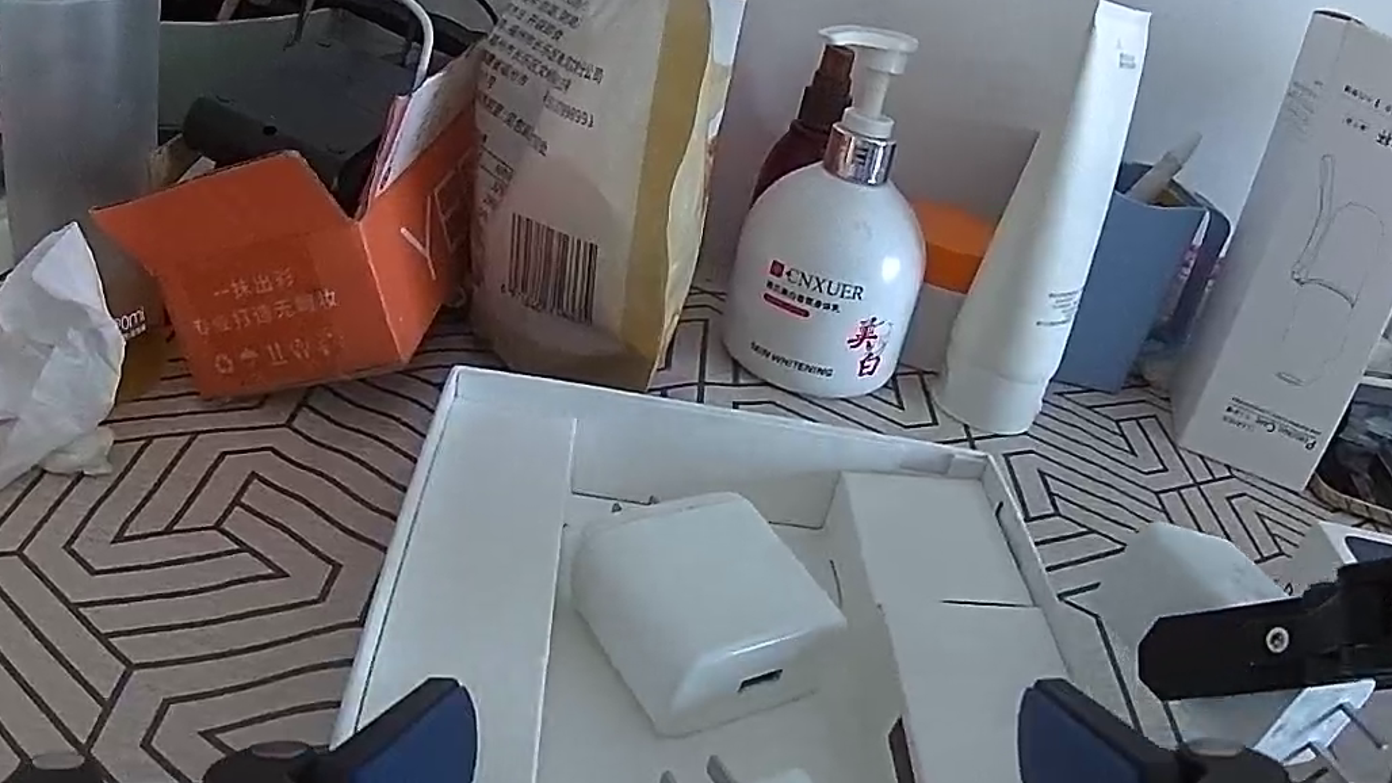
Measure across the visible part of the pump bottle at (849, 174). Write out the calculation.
True size ~ 14.7 cm
Edges: (801, 393), (881, 30)
Size in pixels = sqrt((881 - 801)**2 + (393 - 30)**2) = 372 px
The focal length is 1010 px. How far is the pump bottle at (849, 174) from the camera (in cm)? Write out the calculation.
Distance from the camera = focal length * true size / size in pixels = 1010 * 14.7 / 372 = 39.9 cm
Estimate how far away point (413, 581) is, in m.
0.228
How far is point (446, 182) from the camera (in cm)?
36.5
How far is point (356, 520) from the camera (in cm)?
28.8
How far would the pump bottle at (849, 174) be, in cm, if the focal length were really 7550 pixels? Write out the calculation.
Distance from the camera = focal length * true size / size in pixels = 7550 * 14.7 / 372 = 298.3 cm
